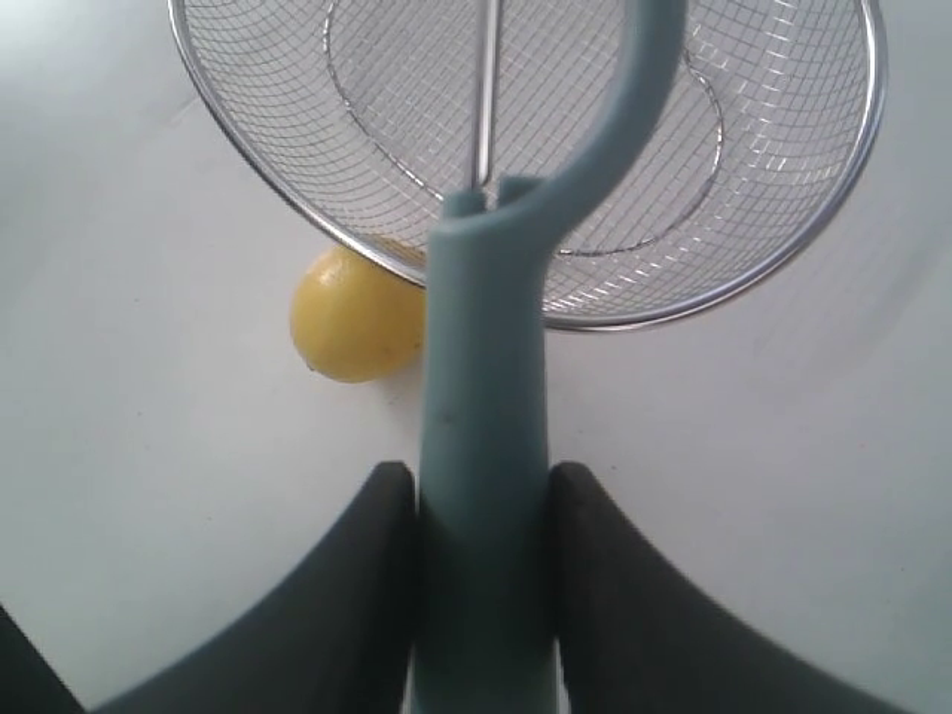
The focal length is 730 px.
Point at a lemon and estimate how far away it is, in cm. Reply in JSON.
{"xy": [359, 319], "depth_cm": 29.2}
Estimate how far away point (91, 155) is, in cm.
40.2
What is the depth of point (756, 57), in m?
0.315
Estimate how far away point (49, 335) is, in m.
0.381
